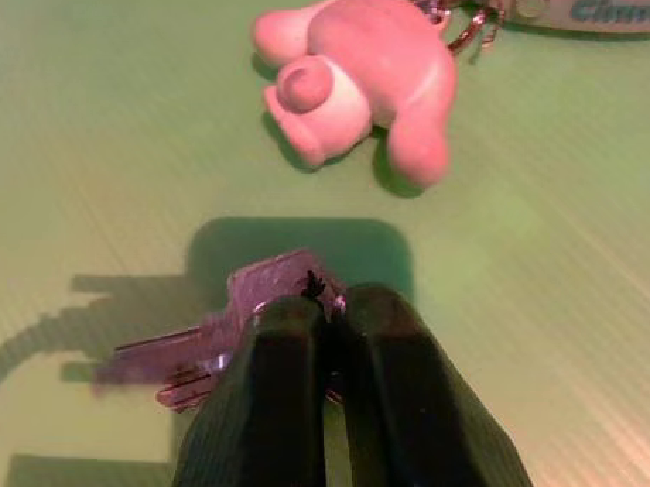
Give the depth of the loose key near (197, 342) relative to the camera.
Options: 247 mm | 113 mm
Answer: 113 mm
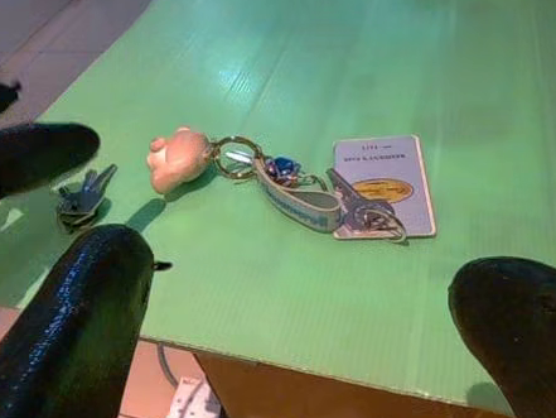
Give the depth of the strap near (296, 202) relative to the camera.
Options: 257 mm | 361 mm
Answer: 257 mm
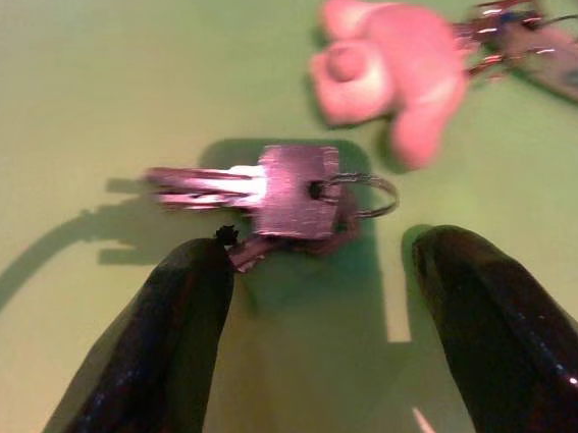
Give the depth of the surface at (512, 110) relative to the camera.
Options: 118 mm | 58 mm
Answer: 118 mm
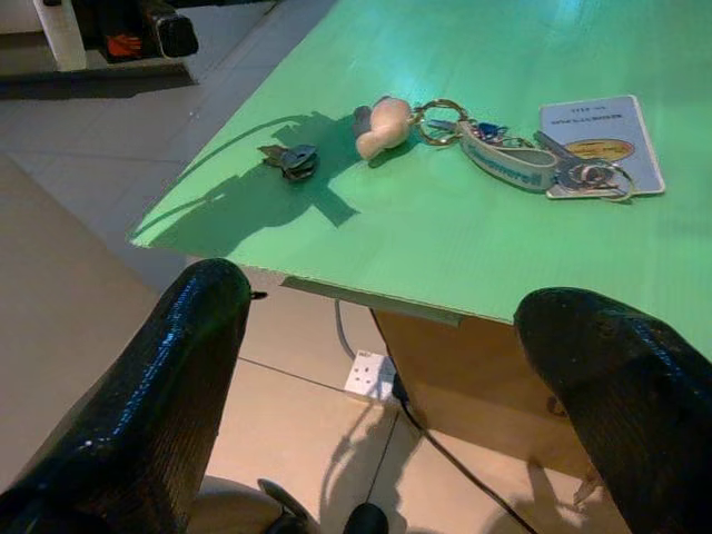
Give the depth of the lanyard strap near (506, 156) relative to the camera.
Options: 119 mm | 221 mm | 34 mm | 64 mm
Answer: 221 mm
